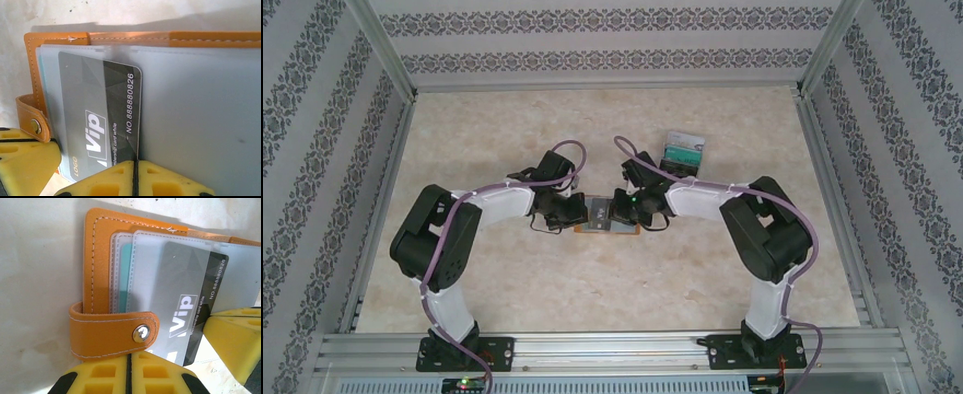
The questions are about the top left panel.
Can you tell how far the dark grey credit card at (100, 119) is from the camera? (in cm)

9.8 cm or so.

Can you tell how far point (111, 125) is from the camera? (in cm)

9.4 cm or so.

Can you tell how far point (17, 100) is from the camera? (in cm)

12.9 cm or so.

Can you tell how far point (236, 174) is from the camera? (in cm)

6.6 cm or so.

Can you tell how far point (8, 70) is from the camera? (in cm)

16.3 cm or so.

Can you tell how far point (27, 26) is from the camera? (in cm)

13.2 cm or so.

